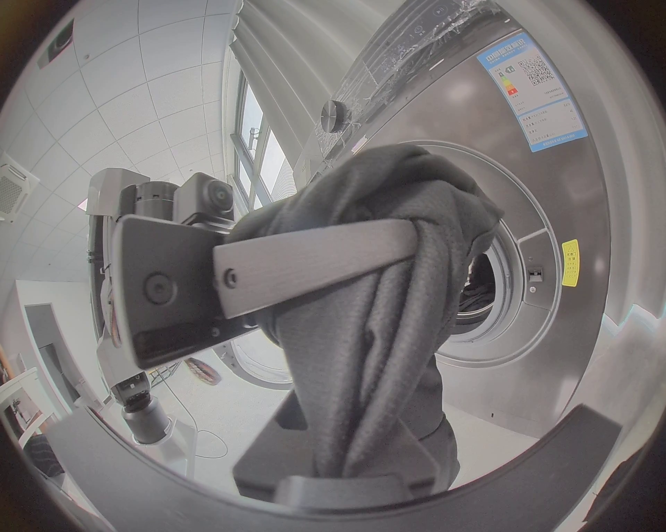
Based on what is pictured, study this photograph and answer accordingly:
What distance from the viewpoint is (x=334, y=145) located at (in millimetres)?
296

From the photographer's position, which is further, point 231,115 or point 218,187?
point 231,115

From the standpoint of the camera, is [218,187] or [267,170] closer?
[218,187]

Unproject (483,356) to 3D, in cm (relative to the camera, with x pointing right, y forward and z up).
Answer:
(28.5, 25.7, -17.3)

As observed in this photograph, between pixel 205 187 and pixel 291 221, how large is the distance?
0.067 meters

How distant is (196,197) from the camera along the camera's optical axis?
0.080m

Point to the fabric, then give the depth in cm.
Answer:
(389,291), 4.9 cm

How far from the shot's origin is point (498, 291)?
19.5 centimetres

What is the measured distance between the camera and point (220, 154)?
101.96 inches

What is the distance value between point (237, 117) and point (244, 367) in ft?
10.414

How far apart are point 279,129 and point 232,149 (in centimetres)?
246.0

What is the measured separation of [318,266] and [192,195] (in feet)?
0.292

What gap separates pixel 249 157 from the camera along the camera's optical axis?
7.909 ft

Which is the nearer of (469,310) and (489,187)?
(489,187)

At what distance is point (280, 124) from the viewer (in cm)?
99.9

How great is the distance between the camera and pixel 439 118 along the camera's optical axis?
150 millimetres

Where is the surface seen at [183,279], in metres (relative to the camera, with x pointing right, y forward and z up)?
(-0.052, 0.051, -0.005)

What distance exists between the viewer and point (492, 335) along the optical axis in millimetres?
228
